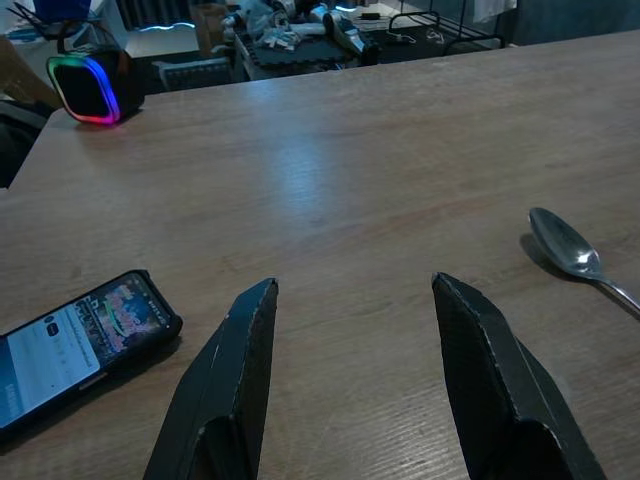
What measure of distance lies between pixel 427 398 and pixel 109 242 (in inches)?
10.71

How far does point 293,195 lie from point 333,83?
0.987ft

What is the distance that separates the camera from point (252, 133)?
0.48m

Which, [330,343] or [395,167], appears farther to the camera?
[395,167]

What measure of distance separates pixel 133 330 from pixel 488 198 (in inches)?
11.95

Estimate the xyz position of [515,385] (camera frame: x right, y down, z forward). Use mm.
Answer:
(32, 24, 70)

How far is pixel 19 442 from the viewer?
0.708 feet

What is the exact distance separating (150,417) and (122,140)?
368 millimetres

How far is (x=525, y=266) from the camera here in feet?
0.99

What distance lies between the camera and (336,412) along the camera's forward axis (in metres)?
0.22

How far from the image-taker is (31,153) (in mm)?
467

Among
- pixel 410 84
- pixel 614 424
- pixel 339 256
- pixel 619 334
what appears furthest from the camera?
pixel 410 84

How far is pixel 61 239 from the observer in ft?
1.12

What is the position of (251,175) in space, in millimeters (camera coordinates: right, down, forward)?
(-73, -66, 413)

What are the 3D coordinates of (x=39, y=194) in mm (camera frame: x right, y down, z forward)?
(-276, -46, 398)

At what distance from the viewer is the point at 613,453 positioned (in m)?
0.20

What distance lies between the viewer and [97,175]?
0.42m

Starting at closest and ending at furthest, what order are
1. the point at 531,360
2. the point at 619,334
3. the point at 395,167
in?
the point at 531,360
the point at 619,334
the point at 395,167

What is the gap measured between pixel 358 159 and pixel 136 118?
307 mm

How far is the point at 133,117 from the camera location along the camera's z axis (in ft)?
1.76

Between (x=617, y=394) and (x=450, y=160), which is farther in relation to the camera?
(x=450, y=160)

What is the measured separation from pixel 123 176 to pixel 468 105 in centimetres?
42.5

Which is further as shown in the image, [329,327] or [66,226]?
[66,226]
